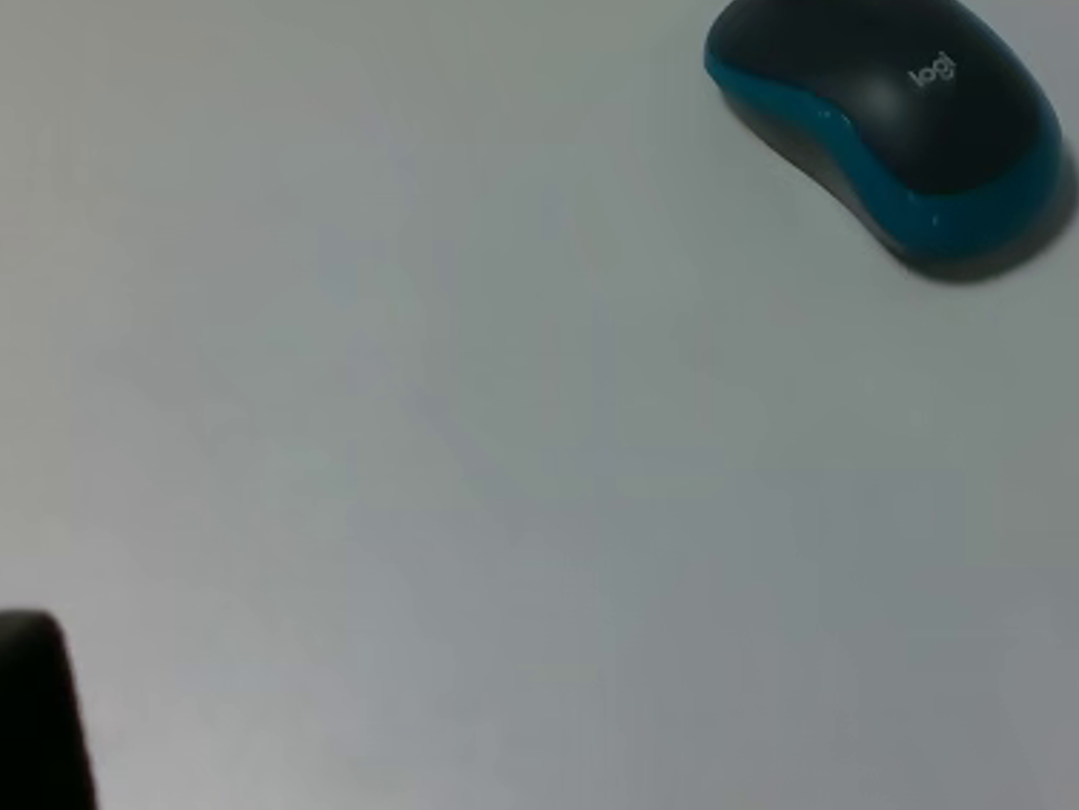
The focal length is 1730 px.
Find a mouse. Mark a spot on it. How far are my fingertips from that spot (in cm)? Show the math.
Where the fingertips would meet: at (788, 714), depth ≈ 12.4 cm
Mouse: at (897, 107), depth ≈ 39.0 cm
Ahead = object depth - fingertip depth = 39.0 - 12.4 = 26.6 cm
Right of the fingertips ≈ 3.2 cm
Down from the fingertips ≈ -7.2 cm
Straight-line distance = √(ahead² + right² + down²) = √(26.6² + 3.2² + (-7.2)²) = 27.7 cm
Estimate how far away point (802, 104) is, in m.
0.401
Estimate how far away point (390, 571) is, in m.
0.368
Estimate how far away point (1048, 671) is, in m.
0.356
